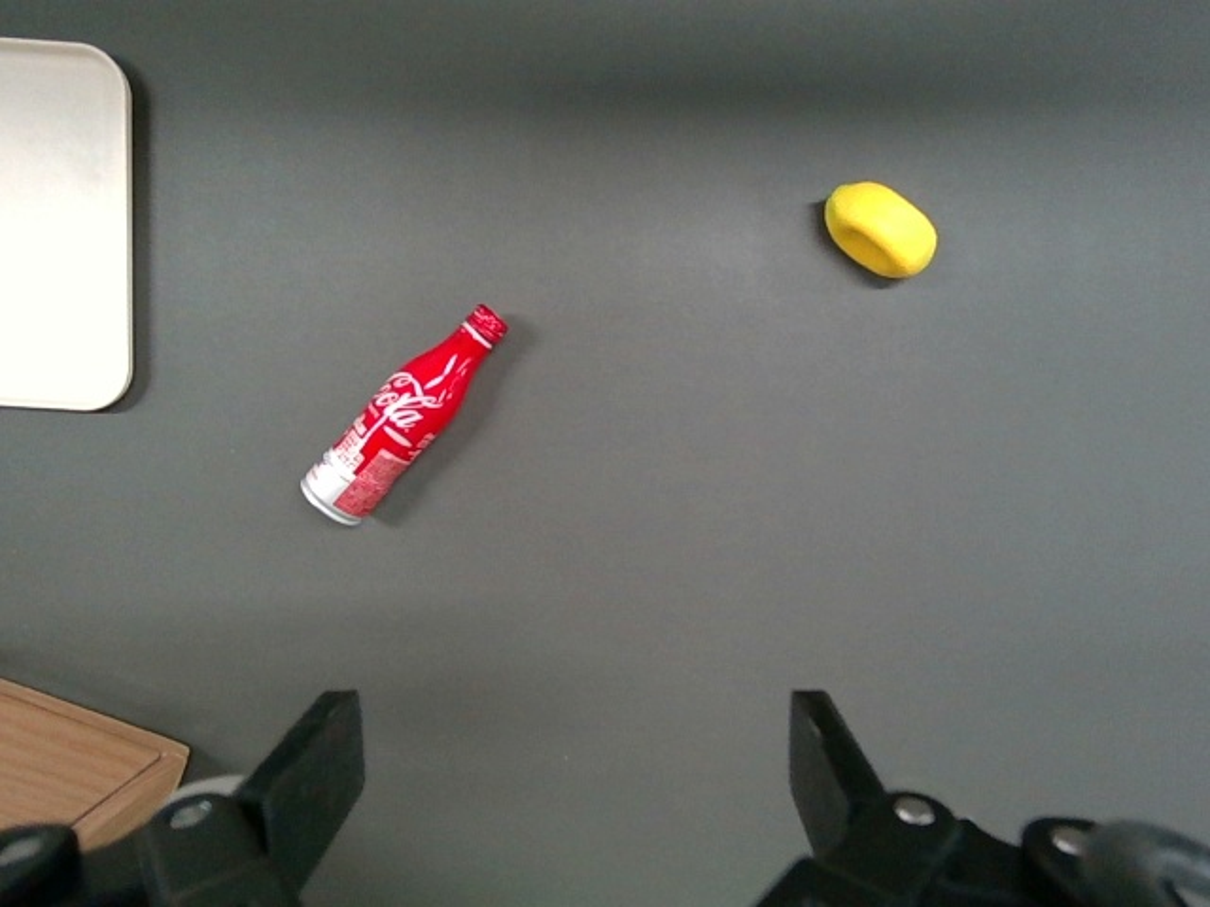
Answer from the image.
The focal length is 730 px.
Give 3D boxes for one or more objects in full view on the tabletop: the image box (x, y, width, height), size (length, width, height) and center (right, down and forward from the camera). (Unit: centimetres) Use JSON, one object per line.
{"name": "yellow foam object", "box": [824, 181, 114, 97], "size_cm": [8.1, 4.7, 5.9], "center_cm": [19.2, -15.8, 52.1]}
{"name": "red coca-cola bottle", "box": [301, 306, 206, 219], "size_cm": [18.4, 5.0, 5.2], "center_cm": [-13.9, -3.0, 53.7]}

